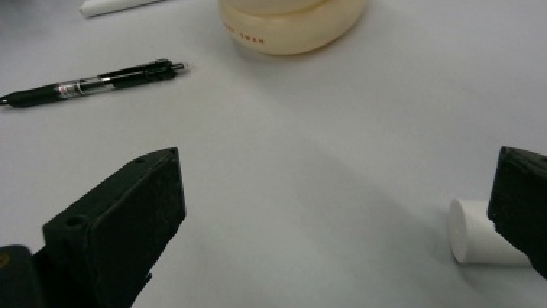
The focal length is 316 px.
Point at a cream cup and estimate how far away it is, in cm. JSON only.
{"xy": [289, 2], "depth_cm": 16.8}
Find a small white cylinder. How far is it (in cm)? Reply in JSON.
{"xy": [480, 240], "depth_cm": 11.3}
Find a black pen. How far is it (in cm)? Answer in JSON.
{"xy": [94, 84], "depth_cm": 21.8}
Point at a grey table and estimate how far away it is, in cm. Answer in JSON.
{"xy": [347, 151], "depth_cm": 16.5}
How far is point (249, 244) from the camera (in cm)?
14.8
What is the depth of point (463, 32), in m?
0.20
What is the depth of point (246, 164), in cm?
17.2
